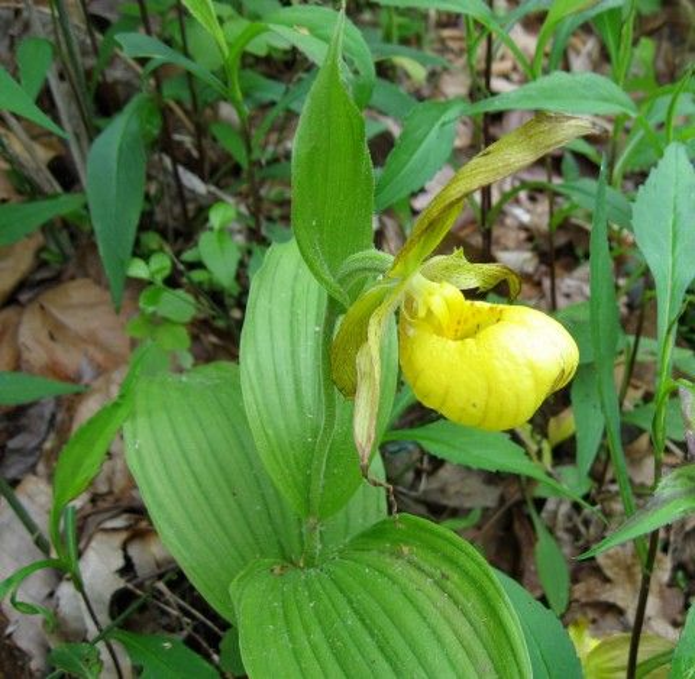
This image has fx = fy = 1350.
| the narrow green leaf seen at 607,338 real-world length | 4 inches. |
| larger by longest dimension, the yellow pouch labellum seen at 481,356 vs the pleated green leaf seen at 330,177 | The pleated green leaf. |
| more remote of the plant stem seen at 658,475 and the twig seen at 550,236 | The twig. |
